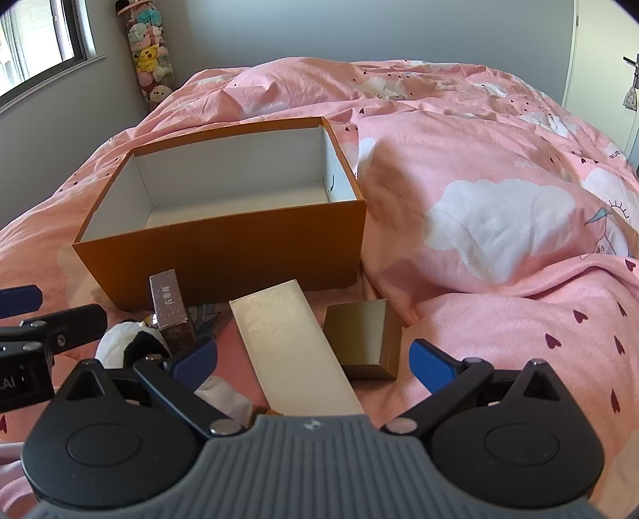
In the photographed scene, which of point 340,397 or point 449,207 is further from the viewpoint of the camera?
point 449,207

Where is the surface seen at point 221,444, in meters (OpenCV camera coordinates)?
(-0.018, 0.034, 0.049)

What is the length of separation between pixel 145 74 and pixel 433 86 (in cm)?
187.0

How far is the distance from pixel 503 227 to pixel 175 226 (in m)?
0.292

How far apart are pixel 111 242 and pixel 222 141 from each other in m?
0.231

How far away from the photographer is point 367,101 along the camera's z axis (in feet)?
1.869

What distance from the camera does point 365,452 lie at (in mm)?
48

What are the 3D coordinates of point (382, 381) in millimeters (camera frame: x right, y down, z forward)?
(57, 95, 239)

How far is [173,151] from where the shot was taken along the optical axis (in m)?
0.385

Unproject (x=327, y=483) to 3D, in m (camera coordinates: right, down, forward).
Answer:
(0.002, 0.035, 0.040)

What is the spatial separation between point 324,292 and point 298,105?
54.7cm

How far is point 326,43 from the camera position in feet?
5.173

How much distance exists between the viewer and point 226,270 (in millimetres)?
288

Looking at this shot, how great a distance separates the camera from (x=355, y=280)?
332mm

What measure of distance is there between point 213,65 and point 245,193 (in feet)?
6.286

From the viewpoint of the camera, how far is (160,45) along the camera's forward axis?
4.683 ft

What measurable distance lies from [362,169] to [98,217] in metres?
0.370

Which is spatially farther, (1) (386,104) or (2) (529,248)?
(1) (386,104)

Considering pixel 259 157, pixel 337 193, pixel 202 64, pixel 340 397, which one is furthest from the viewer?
pixel 202 64

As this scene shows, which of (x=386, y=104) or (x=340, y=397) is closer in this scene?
(x=340, y=397)

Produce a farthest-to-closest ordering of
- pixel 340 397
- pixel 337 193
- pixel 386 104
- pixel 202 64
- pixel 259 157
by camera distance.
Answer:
pixel 202 64
pixel 386 104
pixel 259 157
pixel 337 193
pixel 340 397

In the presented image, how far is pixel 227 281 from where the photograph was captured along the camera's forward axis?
0.300 meters

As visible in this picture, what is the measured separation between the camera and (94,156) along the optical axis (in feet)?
1.937
